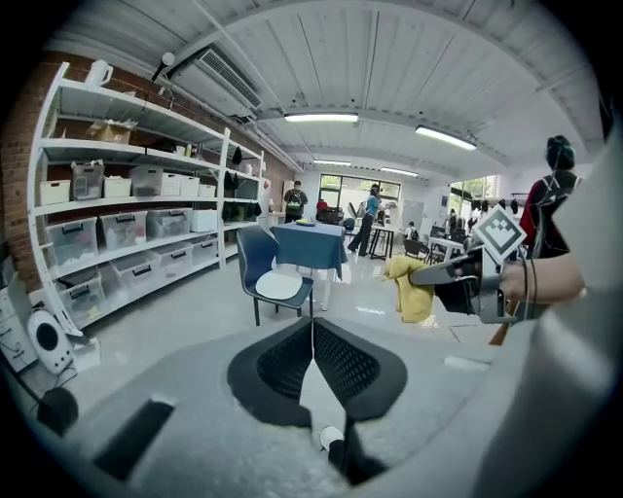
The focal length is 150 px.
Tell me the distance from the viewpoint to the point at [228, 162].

2.25 metres

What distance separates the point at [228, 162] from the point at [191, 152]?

1.08 metres

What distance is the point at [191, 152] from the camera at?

1.26 metres

